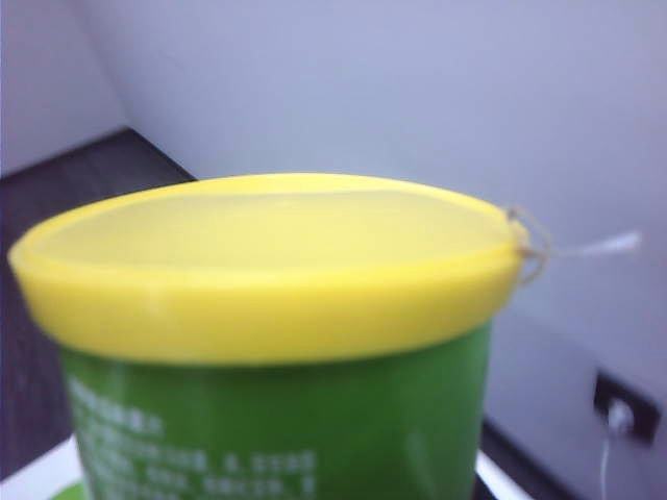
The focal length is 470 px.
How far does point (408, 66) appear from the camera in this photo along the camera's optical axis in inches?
26.81

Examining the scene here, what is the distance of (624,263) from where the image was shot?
56.3 cm

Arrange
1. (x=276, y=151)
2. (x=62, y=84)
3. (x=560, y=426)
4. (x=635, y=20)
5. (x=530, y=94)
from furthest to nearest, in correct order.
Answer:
(x=62, y=84) → (x=276, y=151) → (x=560, y=426) → (x=530, y=94) → (x=635, y=20)

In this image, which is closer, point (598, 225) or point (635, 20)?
point (635, 20)

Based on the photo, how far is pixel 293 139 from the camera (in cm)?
105.6

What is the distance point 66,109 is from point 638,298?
2.516 metres

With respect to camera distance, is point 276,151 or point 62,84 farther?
point 62,84

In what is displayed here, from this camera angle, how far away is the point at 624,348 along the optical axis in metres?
0.622

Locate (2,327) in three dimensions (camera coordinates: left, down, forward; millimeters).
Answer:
(1188, 279, 1675)

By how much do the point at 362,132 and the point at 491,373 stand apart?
50.5cm

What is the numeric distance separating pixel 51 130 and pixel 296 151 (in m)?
1.841

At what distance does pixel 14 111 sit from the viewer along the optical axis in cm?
218.5

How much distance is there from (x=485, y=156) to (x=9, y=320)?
1.774 metres

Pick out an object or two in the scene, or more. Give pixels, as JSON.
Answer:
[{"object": "lid", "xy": [272, 266]}]

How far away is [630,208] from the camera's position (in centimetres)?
52.6

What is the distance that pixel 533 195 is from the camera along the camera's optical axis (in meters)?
0.621

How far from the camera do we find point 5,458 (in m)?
1.233

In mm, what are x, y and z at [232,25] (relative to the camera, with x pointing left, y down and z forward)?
(226, -474, 1011)
